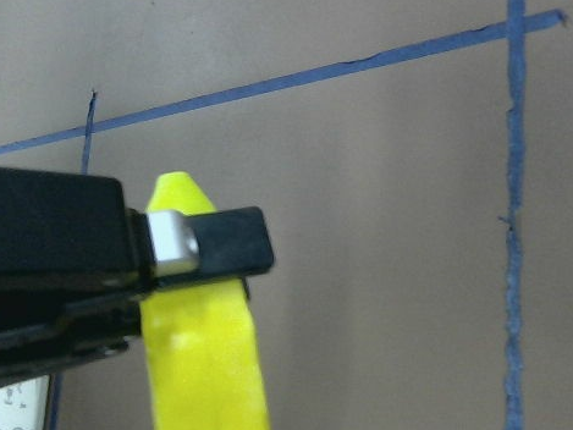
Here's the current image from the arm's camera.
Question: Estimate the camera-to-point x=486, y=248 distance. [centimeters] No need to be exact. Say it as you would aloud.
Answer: Thirty-one centimetres

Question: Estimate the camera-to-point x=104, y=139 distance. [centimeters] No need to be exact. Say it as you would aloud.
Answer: Fifty-three centimetres

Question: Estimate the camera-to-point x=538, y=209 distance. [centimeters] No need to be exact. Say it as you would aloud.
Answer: Twenty-nine centimetres

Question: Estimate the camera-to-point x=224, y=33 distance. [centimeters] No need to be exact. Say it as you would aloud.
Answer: Forty-six centimetres

